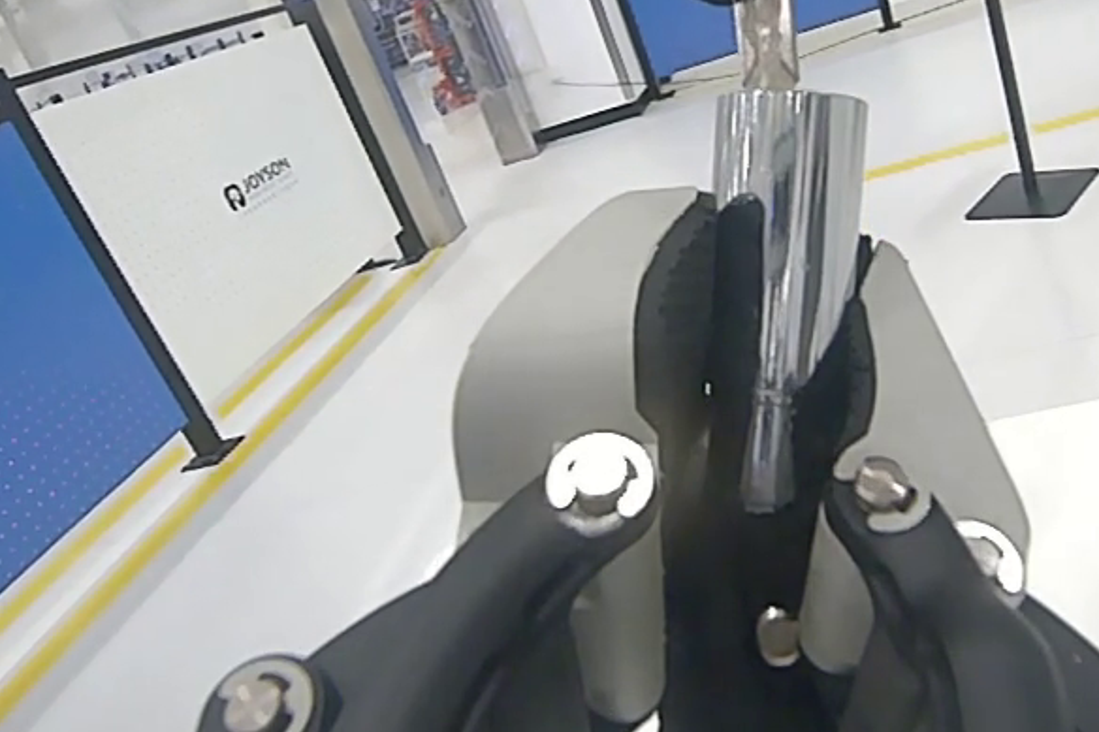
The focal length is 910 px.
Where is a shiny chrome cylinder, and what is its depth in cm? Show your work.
Location: (791, 149)
Edge pixels: (775, 508), (793, 88)
Span in the image = √((793 - 775)² + (508 - 88)²) = 420 px
True span ≈ 4.9 cm
Depth = focal length · true span / span in the image = 910 · 4.9 / 420 = 10.6 cm
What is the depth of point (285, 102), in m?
3.375
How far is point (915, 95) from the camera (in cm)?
371.0
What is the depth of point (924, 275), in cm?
224.5
